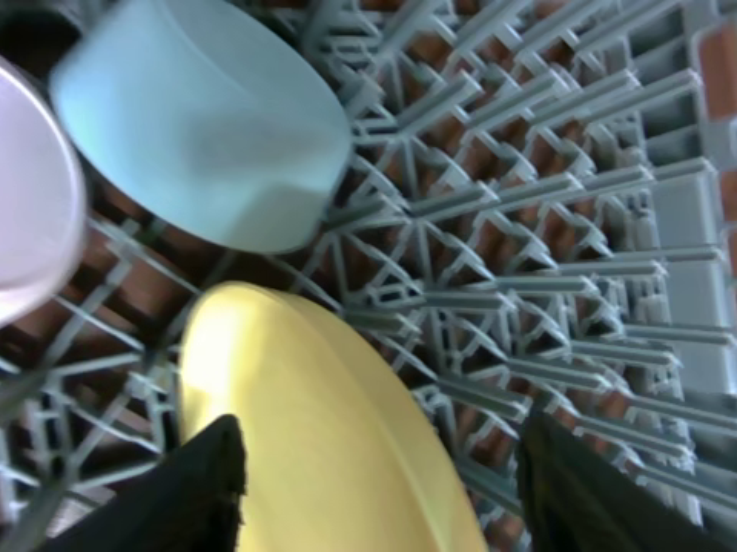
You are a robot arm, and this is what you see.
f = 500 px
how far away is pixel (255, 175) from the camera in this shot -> 183 millimetres
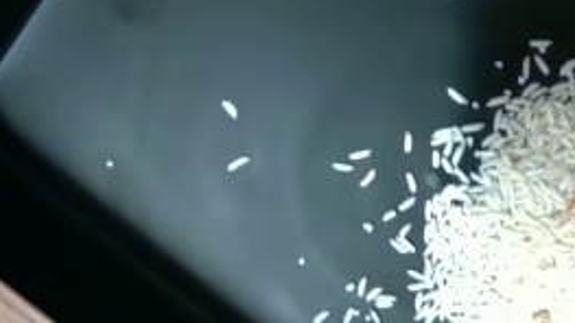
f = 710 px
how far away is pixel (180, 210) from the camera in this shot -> 232 millimetres
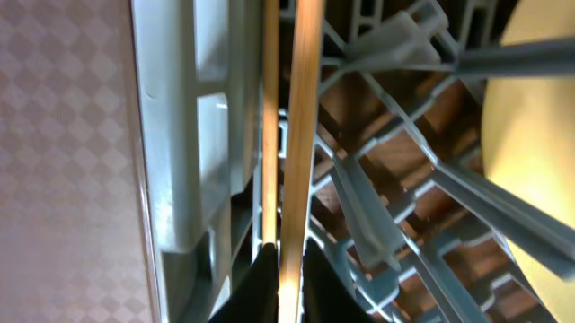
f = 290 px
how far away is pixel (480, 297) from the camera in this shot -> 165 millimetres
